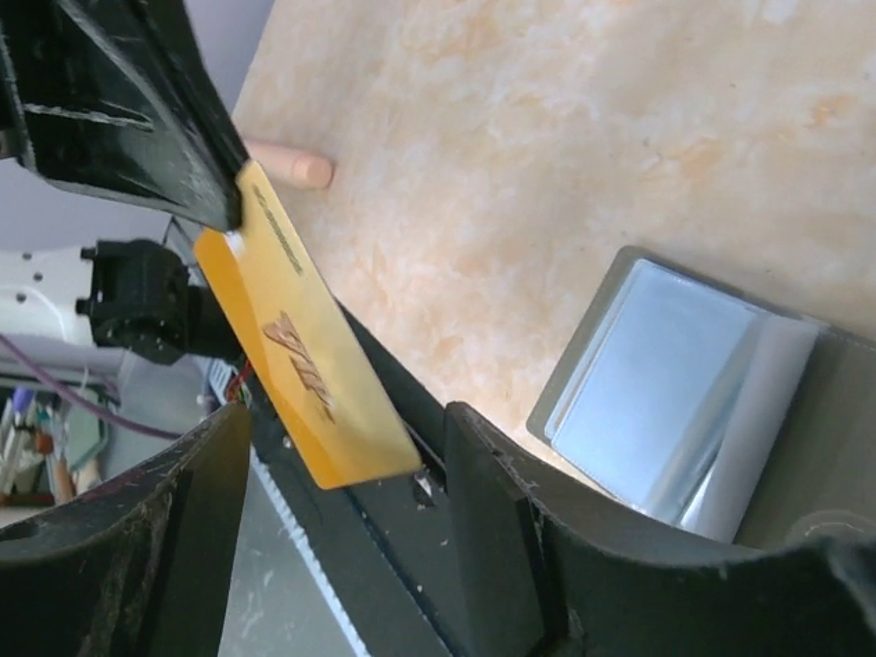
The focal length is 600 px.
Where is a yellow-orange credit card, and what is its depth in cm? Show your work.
Location: (286, 318)
Edge pixels: (237, 230), (373, 478)
Size in pixels = sqrt((373 - 237)**2 + (478 - 230)**2) = 283 px
True size ~ 7.5 cm
Depth = focal length * true size / size in pixels = 600 * 7.5 / 283 = 15.9 cm
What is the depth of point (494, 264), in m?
0.352
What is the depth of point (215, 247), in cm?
17.3
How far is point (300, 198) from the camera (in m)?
0.541
